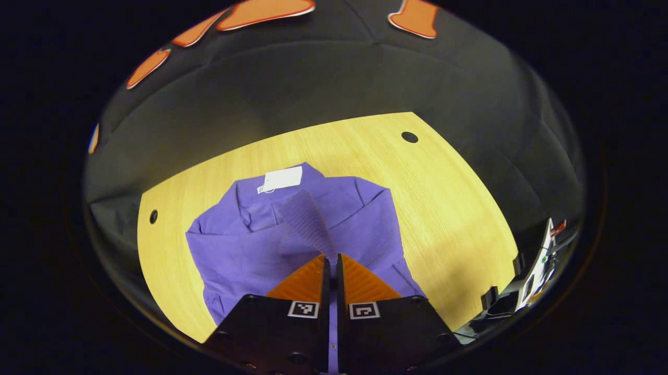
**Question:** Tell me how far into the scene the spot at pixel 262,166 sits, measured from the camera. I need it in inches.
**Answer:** roughly 16.3in

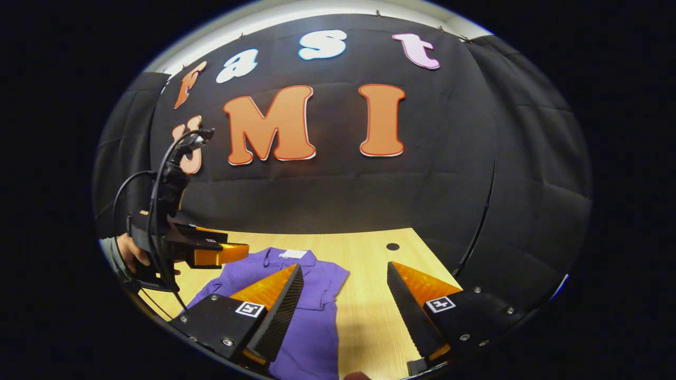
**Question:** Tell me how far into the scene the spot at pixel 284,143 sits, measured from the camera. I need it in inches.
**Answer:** roughly 21.4in

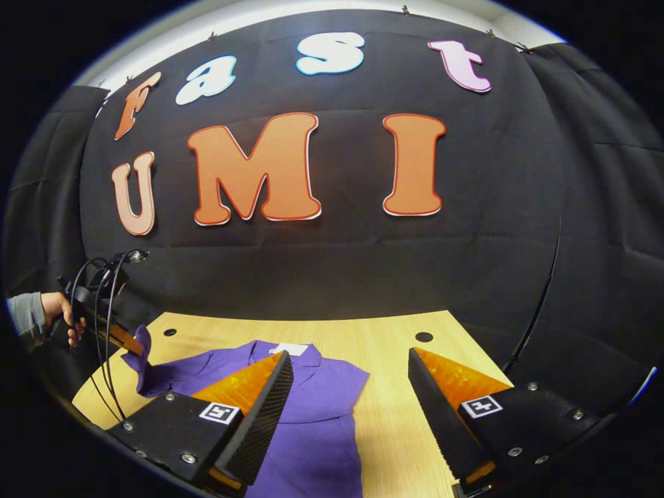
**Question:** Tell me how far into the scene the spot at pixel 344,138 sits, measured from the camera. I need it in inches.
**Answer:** roughly 19.2in

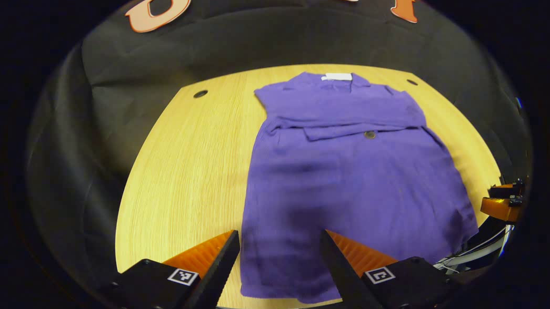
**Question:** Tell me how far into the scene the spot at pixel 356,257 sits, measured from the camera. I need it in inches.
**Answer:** roughly 3.5in

